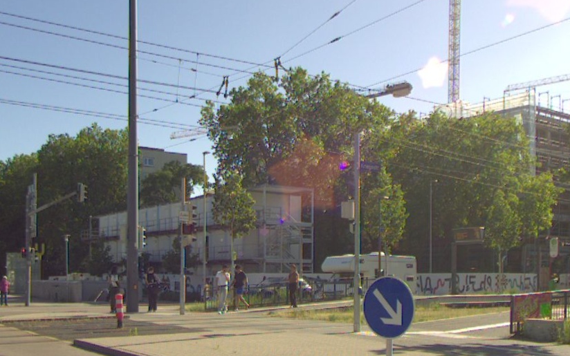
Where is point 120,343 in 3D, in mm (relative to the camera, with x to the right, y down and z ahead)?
(-2755, 2641, 10978)

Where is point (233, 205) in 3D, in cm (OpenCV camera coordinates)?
(-217, 111, 2840)

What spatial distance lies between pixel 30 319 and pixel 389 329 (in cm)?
1339

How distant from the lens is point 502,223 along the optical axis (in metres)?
41.9

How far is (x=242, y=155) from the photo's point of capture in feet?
248

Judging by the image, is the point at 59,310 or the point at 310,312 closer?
the point at 59,310

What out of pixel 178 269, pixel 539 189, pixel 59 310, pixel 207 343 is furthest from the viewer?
pixel 539 189

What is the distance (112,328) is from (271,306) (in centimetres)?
1012

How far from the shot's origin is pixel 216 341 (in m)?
11.1

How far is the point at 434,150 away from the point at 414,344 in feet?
192

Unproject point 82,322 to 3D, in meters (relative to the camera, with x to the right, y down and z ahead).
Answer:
(-5.17, 3.50, 16.68)

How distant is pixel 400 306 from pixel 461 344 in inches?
259

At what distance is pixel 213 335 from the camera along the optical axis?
39.3ft

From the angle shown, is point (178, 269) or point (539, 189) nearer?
point (178, 269)

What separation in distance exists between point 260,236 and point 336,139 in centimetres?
2015

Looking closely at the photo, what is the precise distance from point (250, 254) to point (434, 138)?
2272cm

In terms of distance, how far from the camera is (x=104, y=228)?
75910mm

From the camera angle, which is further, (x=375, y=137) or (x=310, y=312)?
(x=375, y=137)

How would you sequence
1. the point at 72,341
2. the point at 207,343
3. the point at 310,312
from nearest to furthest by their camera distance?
the point at 207,343
the point at 72,341
the point at 310,312

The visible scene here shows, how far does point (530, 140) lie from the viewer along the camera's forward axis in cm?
8156

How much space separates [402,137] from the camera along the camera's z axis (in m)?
72.3

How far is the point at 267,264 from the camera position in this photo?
55.9m

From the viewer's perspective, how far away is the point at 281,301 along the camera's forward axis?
2734 cm
